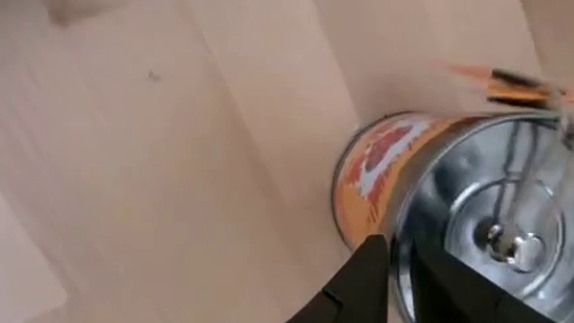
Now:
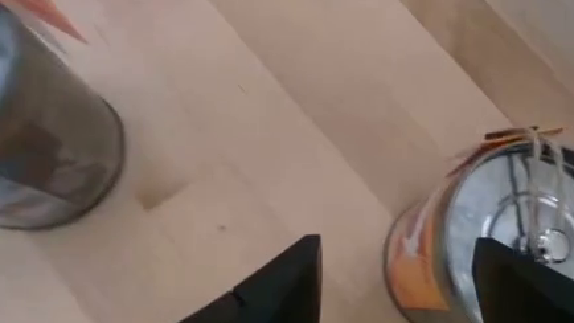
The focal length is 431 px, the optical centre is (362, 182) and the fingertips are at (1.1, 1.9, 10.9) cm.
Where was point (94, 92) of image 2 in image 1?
out of view
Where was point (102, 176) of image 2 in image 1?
out of view
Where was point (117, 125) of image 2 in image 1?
out of view
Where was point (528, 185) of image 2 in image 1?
[526, 165]
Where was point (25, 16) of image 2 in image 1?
out of view
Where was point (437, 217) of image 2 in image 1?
[402, 177]
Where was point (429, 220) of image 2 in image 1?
[393, 172]
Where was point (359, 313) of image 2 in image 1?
[292, 219]
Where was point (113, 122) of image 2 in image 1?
out of view
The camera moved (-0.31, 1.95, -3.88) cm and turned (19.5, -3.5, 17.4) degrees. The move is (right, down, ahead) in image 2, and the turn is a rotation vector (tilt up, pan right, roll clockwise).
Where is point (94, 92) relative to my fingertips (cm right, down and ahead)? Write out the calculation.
In image 1: out of view, so can't triangulate
Depth ~ 21.3 cm
Right of the camera ~ -13.4 cm
Down from the camera ~ -4.5 cm
From the fingertips = (right, down, depth) - fingertips = (-13.4, -4.5, 21.3) - (1.1, 1.9, 10.9) = (-14.5, -6.4, 10.4) cm
Would closing now pinch that exact spot? no
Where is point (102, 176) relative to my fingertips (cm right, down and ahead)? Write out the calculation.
In image 1: out of view, so can't triangulate
Depth ~ 20.3 cm
Right of the camera ~ -12.4 cm
Down from the camera ~ -0.3 cm
From the fingertips = (right, down, depth) - fingertips = (-12.4, -0.3, 20.3) - (1.1, 1.9, 10.9) = (-13.5, -2.2, 9.4) cm
Would closing now pinch that exact spot? no
